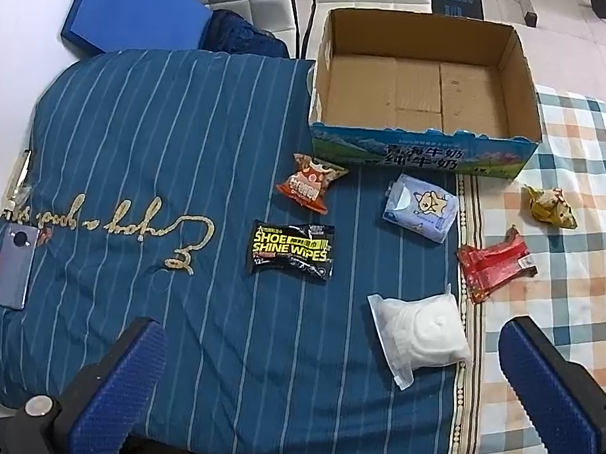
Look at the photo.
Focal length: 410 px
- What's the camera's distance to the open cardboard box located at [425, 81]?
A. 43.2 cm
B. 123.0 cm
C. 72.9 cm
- C
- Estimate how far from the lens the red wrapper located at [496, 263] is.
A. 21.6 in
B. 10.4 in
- A
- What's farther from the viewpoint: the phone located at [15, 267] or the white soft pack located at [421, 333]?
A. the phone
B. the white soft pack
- A
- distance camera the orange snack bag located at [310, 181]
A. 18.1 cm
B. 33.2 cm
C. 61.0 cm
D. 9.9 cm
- C
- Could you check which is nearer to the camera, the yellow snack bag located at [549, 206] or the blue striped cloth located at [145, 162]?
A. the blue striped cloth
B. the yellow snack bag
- B
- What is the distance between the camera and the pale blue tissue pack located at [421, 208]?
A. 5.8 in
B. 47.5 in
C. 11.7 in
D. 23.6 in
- D
